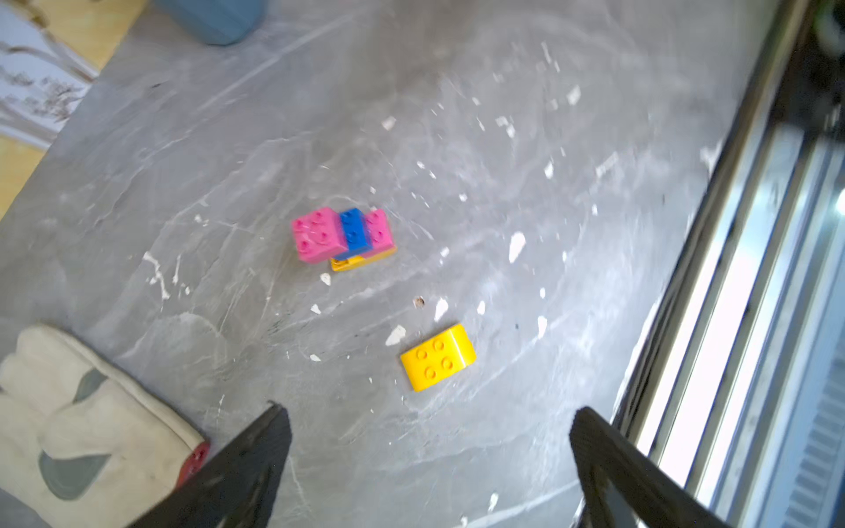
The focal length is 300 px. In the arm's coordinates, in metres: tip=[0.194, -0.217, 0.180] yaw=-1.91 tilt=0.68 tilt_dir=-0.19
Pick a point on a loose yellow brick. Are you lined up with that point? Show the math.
Loose yellow brick: pixel (439, 357)
Going straight down, the gripper lands at: (448, 359)
Error right in the picture ≈ -0.008 m
Error up in the picture ≈ 0.001 m
Picture right, in the arm's axes = (cos(yaw), sin(yaw)) = (cos(-1.91), sin(-1.91)) = (-0.333, -0.943)
Picture up, in the arm's axes = (-sin(yaw), cos(yaw)) = (0.943, -0.333)
Move = error right × picture right + error up × picture up = -0.008 × (-0.333, -0.943) + 0.001 × (0.943, -0.333) = (0.004, 0.007) m
Goal = tip + move = (0.194, -0.217) + (0.004, 0.007) = (0.198, -0.210) m
Length of the move = √(0.004² + 0.007²) = 0.008 m
Lined up (within 0.02 m)? 0.008 < 0.02, so yes
